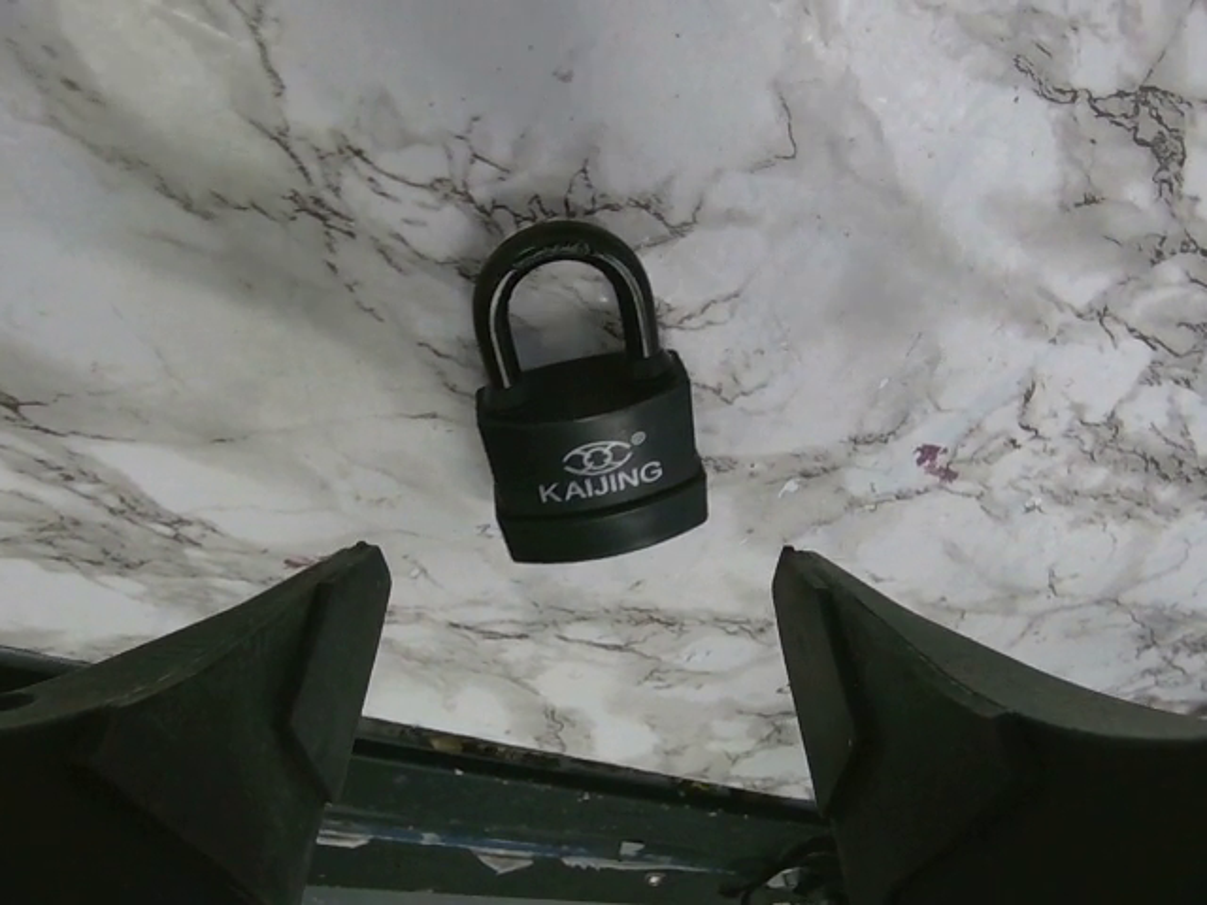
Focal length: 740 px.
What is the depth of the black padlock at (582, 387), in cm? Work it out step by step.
Actual size ≈ 5.1 cm
Opposite edges: (477, 409), (682, 368)
Apparent size = √((682 - 477)² + (409 - 368)²) = 209 px
Depth = focal length × actual size / apparent size = 740 × 5.1 / 209 = 18.1 cm
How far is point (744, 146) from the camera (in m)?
0.162
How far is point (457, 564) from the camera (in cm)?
23.8
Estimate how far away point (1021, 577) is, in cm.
30.3
